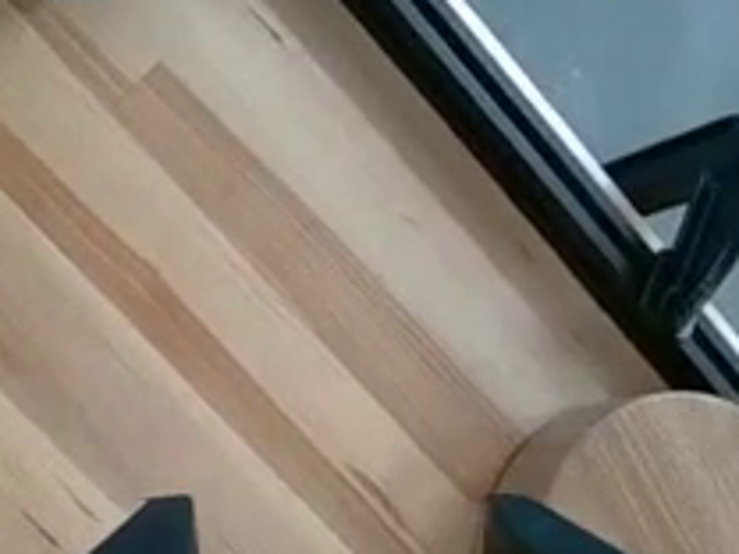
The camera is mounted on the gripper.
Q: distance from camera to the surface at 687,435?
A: ~419 millimeters
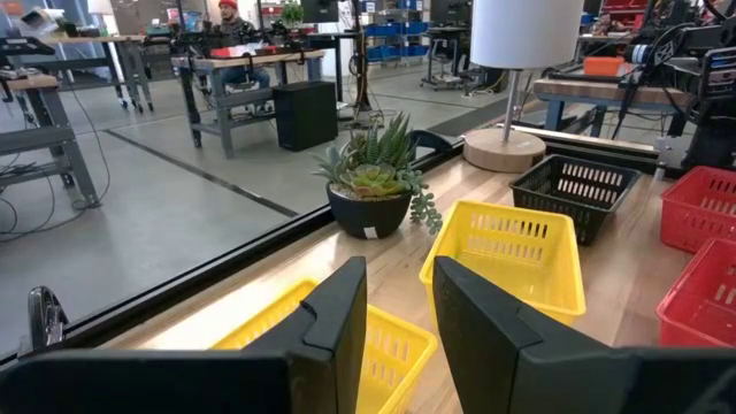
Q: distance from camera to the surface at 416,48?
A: ~4635 millimeters
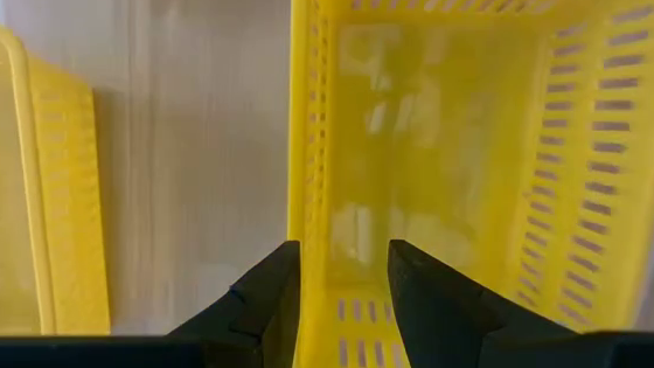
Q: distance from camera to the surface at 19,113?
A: ~115 millimeters
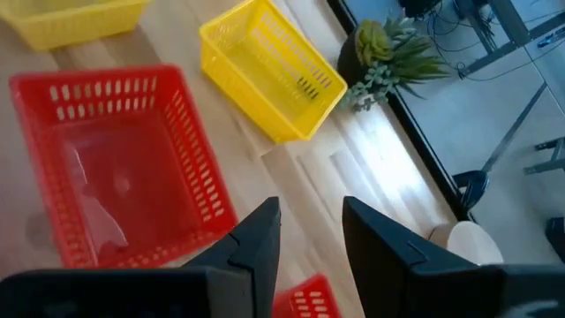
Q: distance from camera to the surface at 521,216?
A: ~2671 millimeters
